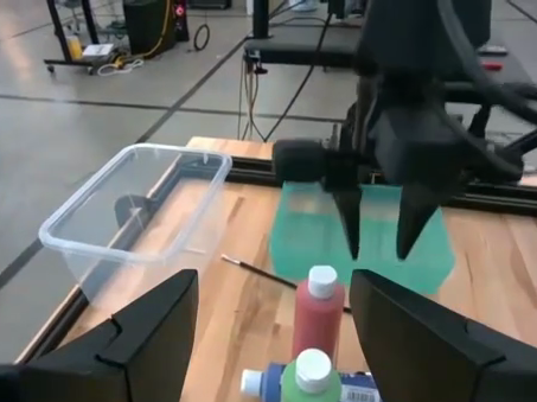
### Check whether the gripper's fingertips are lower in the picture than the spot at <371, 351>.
No.

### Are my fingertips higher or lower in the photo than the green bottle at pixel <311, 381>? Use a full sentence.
In the photo, the fingertips appear higher than the green bottle at pixel <311, 381>.

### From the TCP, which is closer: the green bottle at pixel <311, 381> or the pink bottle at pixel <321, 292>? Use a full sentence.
From the fingertips, the nearer of the green bottle at pixel <311, 381> and the pink bottle at pixel <321, 292> is the green bottle.

